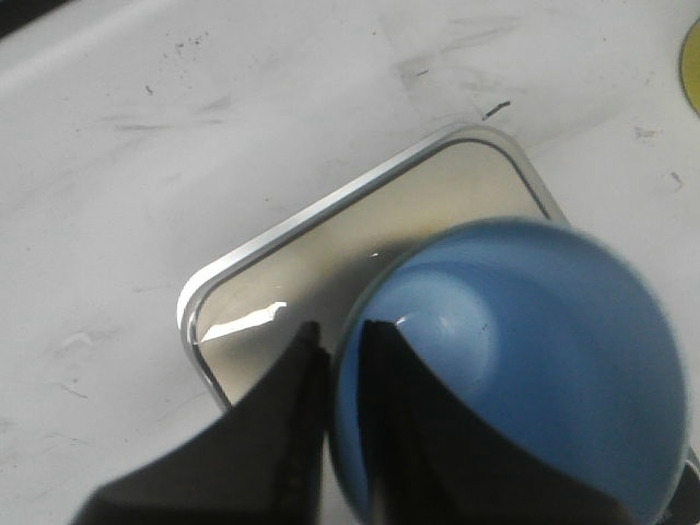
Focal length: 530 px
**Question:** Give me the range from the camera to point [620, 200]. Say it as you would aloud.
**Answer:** Twenty-four centimetres.

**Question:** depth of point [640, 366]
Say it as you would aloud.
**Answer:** Fourteen centimetres.

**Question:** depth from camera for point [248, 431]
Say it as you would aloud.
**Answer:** Eight centimetres.

